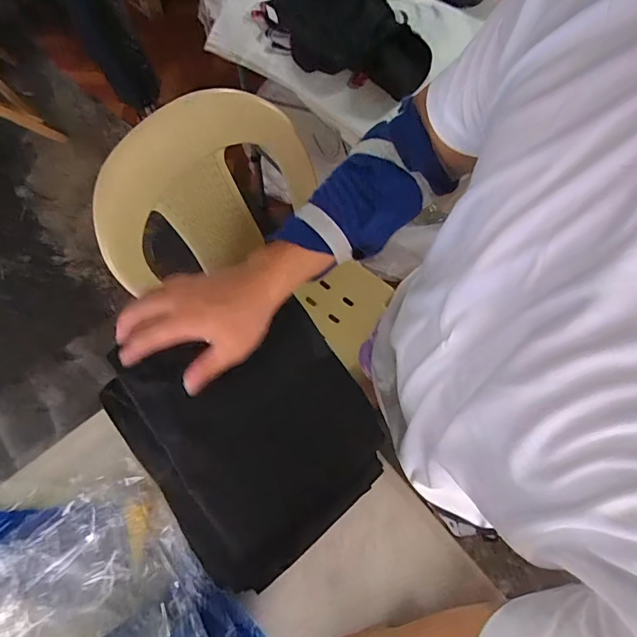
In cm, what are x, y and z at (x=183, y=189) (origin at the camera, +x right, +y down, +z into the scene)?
(-25.2, -24.0, 80.1)

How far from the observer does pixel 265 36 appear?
867mm

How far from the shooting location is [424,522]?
0.543 meters

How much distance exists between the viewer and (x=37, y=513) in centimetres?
53.4

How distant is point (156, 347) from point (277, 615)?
0.346 meters

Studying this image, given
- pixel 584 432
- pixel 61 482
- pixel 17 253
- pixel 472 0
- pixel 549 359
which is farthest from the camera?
pixel 17 253

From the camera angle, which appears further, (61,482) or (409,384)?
(61,482)

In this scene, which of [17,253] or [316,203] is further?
[17,253]

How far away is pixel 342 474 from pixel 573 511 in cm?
30.3

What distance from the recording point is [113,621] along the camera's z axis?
19.07 inches

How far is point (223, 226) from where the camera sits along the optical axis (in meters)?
0.894

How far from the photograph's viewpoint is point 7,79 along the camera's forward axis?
1.770m

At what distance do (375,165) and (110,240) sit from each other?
540mm

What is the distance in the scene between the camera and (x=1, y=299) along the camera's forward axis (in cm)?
153.3

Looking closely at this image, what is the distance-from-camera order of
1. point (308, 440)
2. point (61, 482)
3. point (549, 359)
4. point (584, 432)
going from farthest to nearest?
point (61, 482) > point (308, 440) > point (549, 359) > point (584, 432)

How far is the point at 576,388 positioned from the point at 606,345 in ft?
0.082

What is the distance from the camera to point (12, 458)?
1.317m

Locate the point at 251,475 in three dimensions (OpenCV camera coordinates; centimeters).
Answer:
(-7.1, 16.9, 46.1)

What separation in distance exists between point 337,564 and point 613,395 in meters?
0.445

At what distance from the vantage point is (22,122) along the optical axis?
68.05 inches

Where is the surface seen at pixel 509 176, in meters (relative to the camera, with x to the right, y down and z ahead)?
(0.109, -0.081, 0.244)

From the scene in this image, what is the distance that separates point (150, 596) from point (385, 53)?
2.996 ft

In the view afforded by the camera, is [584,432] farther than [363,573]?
No
